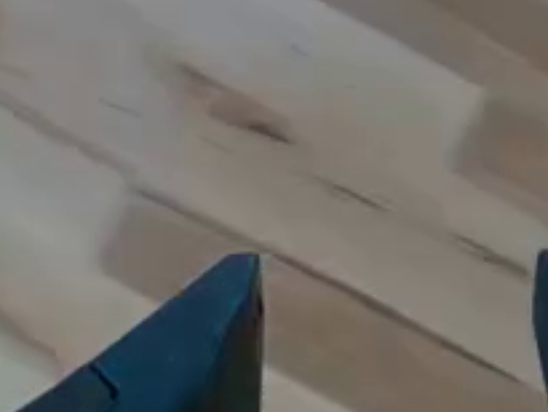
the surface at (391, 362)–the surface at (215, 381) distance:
27 cm
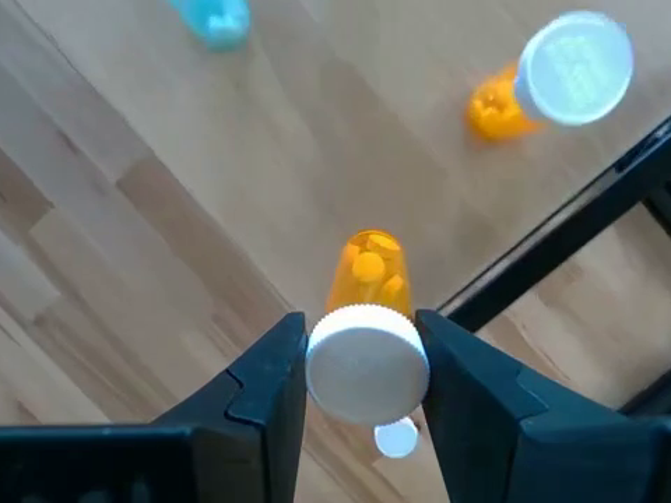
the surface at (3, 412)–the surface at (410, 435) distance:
32 cm
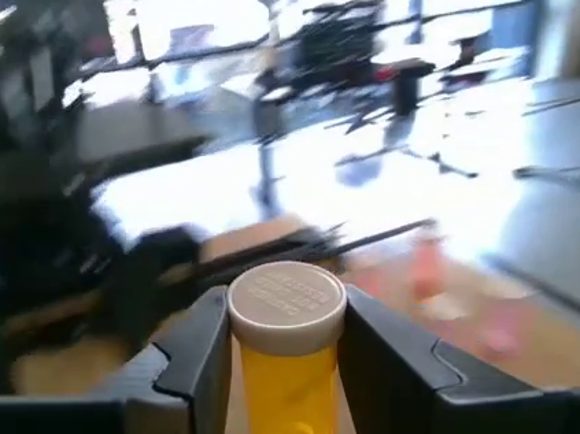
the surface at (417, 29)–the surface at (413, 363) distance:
474 cm
